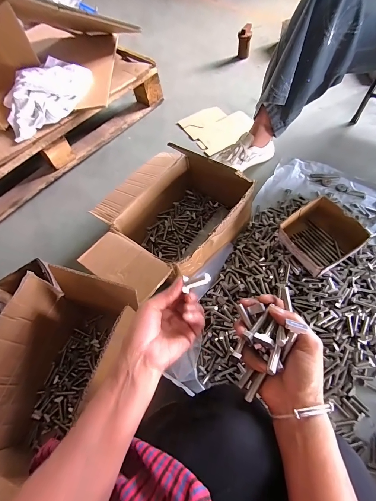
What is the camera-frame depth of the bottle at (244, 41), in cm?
126.0
